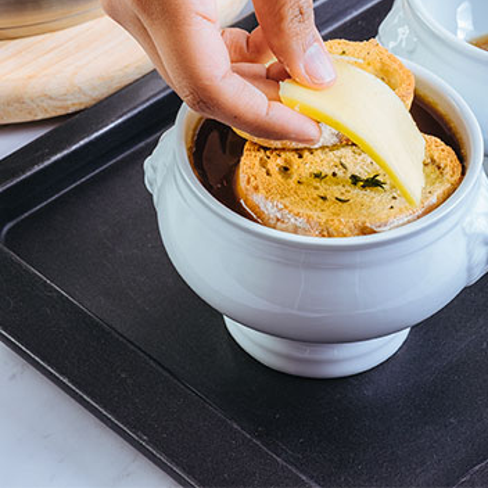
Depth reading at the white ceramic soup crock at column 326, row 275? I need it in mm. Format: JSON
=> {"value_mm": 703}
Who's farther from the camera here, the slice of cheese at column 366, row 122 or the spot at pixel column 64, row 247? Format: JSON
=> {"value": "spot at pixel column 64, row 247"}
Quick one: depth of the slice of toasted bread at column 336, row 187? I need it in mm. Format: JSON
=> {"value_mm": 738}
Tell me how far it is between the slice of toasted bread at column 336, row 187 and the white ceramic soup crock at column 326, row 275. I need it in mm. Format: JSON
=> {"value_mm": 47}
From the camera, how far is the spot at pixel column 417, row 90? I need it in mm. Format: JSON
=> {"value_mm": 779}
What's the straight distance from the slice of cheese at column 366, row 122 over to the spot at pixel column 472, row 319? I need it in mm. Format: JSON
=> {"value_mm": 126}
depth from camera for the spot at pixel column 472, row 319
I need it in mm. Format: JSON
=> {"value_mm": 796}
